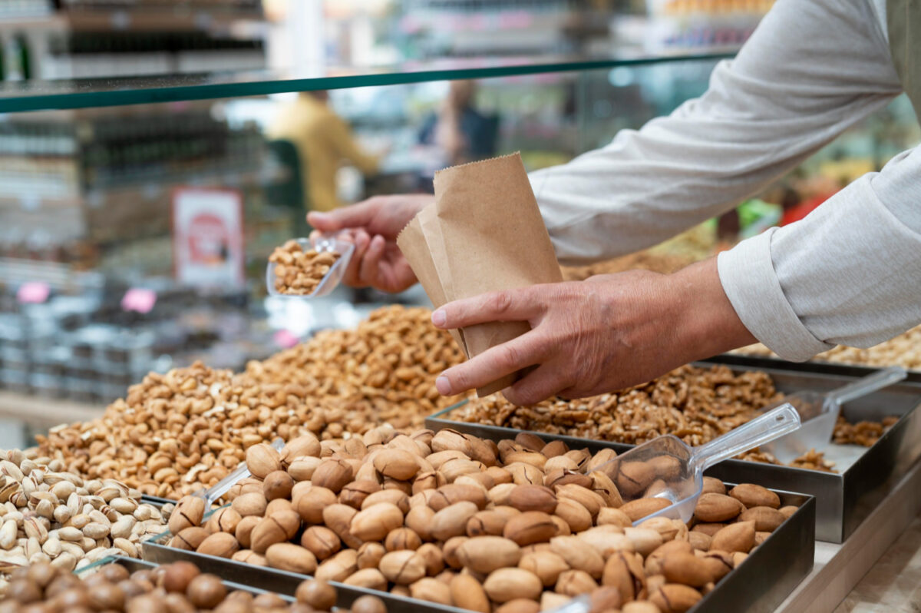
1. How far is the scoop filled with nuts located at (687, 464) from where the picture was taken in cm?
Looking through the camera, the scoop filled with nuts located at (687, 464) is about 95.1 centimeters away.
2. Determine the physical width of the brown paper bag. I need it in cm.
For the brown paper bag, the width is 10.8 centimeters.
3. What's the distance from my viewpoint to the brown paper bag in cm?
The distance between the lens and the brown paper bag is 100.9 centimeters.
